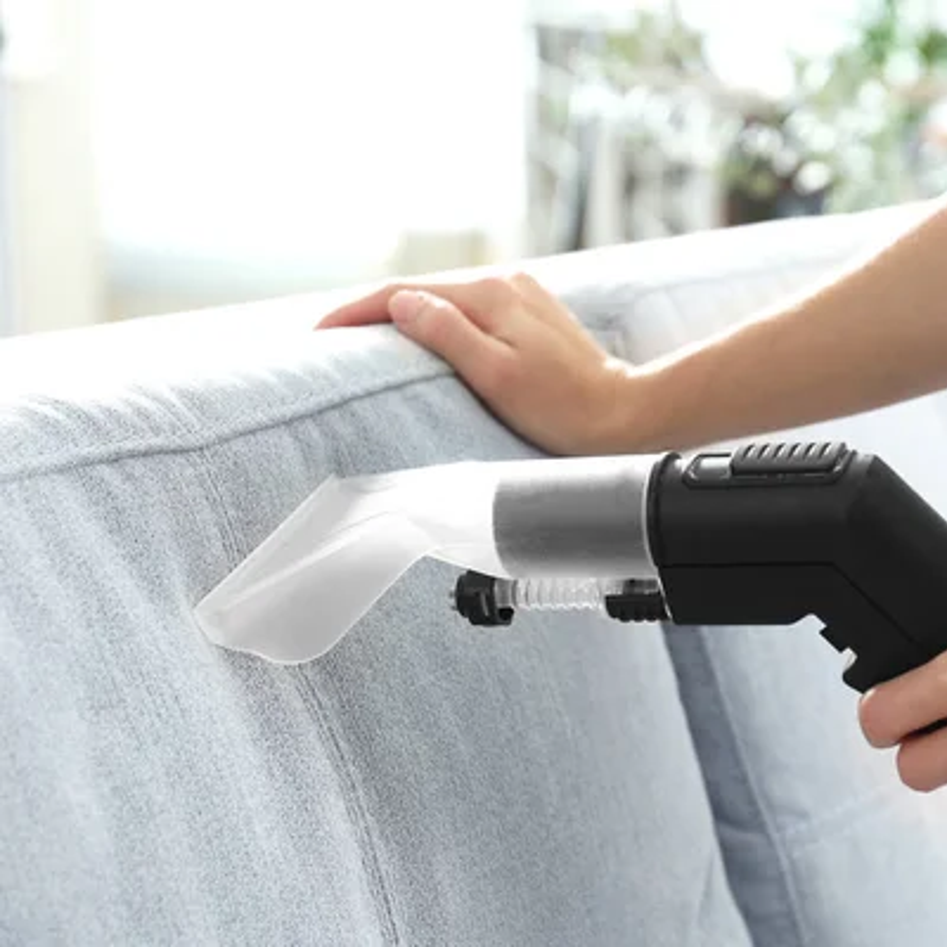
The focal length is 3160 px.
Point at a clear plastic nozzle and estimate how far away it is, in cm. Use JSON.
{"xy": [415, 529], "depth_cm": 108.6}
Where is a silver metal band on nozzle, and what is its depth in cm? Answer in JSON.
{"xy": [576, 517], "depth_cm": 105.3}
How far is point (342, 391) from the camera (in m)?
1.188
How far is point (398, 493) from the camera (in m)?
1.098
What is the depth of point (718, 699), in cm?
137.9
